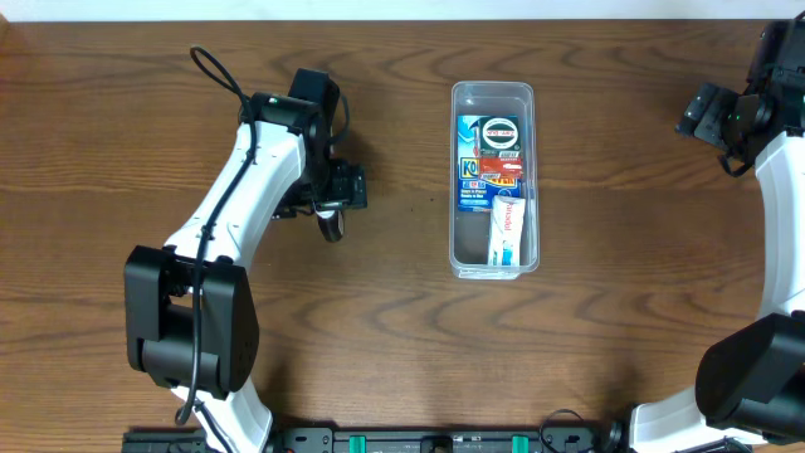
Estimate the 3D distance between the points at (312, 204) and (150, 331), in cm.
32.4
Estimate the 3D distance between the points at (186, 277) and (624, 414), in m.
0.56
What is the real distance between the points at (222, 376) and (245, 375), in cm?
4.5
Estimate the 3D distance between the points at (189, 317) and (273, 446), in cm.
28.2
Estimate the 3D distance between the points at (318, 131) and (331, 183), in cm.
14.8
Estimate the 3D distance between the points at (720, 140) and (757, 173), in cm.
17.9
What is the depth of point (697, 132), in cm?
70.0
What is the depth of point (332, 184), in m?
0.77
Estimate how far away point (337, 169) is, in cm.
77.5
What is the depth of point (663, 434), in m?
0.61
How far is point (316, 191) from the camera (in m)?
0.74
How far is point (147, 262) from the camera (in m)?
0.45
